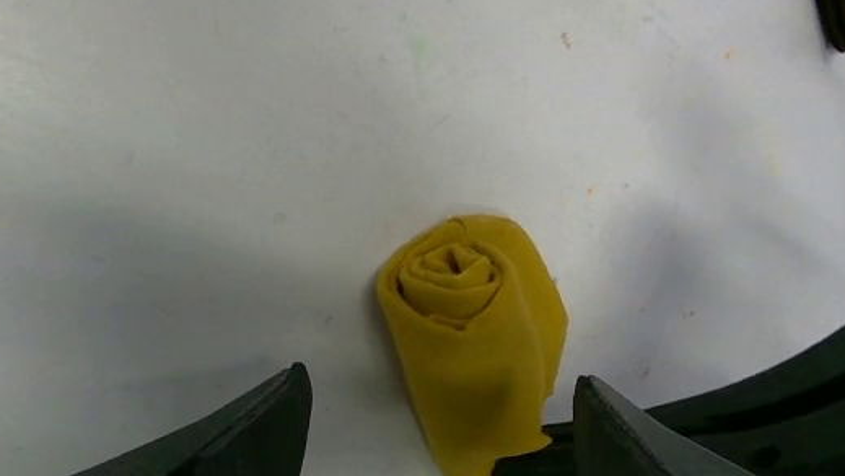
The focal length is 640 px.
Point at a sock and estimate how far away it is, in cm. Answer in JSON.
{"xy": [471, 302], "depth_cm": 18.5}
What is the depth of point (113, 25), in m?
0.142
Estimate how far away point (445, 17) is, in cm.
19.5
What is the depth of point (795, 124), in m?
0.339
